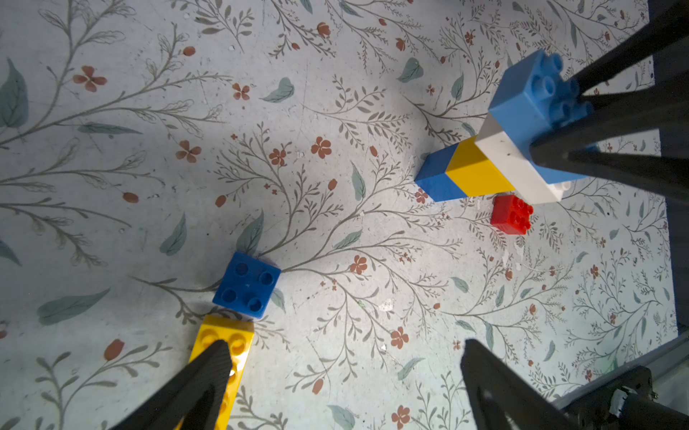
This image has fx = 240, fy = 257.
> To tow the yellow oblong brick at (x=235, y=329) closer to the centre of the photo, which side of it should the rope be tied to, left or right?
right
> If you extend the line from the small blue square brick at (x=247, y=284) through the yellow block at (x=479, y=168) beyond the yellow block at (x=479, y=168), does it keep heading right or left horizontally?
right
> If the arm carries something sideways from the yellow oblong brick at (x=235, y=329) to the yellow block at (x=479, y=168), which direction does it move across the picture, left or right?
right
